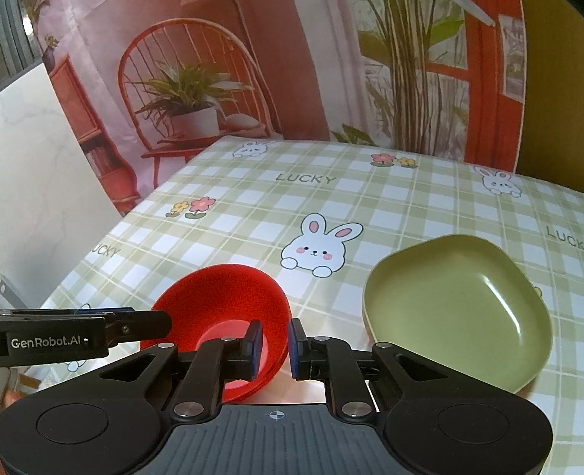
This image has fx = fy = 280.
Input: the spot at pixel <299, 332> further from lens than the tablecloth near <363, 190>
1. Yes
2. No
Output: 2
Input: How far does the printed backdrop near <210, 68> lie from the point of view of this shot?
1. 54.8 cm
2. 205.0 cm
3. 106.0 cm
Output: 1
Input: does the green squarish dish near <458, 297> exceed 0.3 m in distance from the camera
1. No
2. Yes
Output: 1
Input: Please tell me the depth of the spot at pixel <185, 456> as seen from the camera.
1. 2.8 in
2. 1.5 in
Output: 2
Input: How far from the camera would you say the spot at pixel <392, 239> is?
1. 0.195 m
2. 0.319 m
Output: 2
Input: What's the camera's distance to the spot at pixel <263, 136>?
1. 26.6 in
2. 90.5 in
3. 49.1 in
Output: 1
